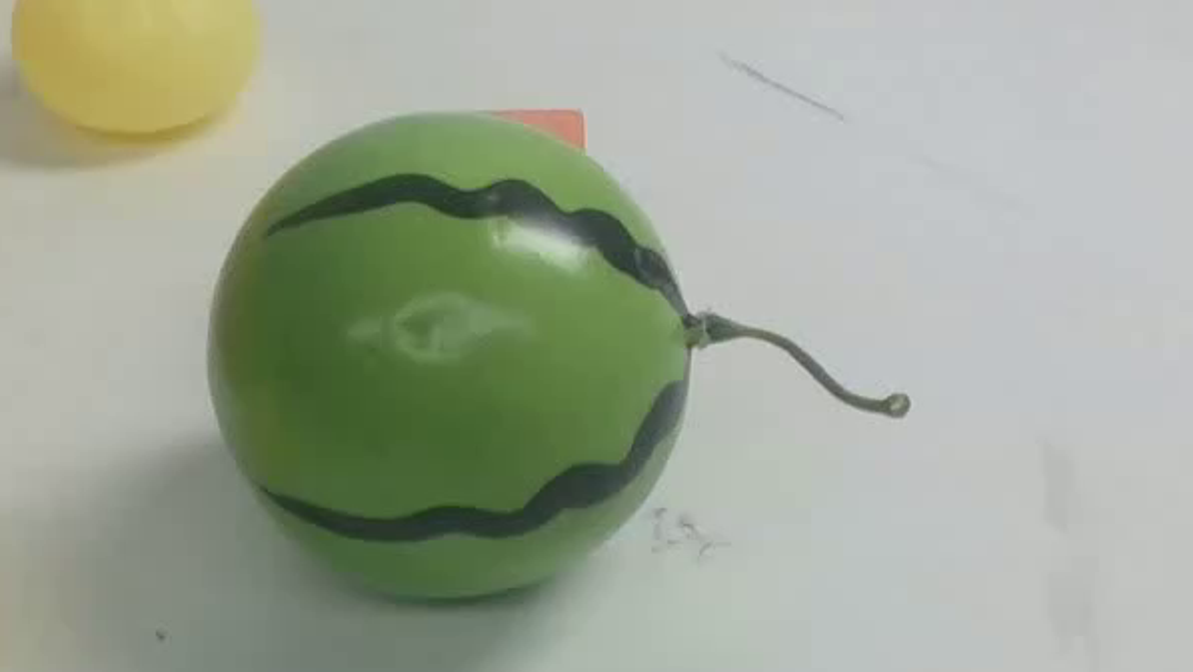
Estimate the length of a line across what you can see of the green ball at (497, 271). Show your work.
Real span ≈ 6.8 cm
Endpoints: (424, 115), (617, 528)
Span in the image = √((617 − 424)² + (528 − 115)²) = 456 px
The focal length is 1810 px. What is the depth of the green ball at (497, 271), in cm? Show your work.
Distance = focal length × real span / span in the image = 1810 × 6.8 / 456 = 27.0 cm
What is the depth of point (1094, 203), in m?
0.379
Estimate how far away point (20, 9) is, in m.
0.401
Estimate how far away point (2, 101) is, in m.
0.429
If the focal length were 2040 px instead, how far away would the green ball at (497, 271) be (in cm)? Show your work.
Distance = focal length × real span / span in the image = 2040 × 6.8 / 456 = 30.4 cm
